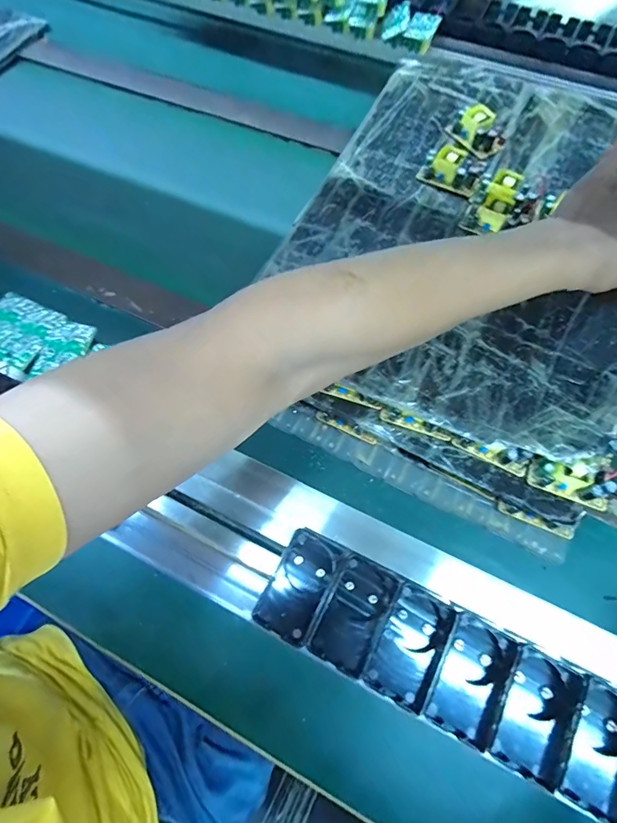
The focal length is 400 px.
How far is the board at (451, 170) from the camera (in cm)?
42.8
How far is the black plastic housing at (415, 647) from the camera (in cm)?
28.0
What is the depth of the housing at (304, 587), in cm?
30.1
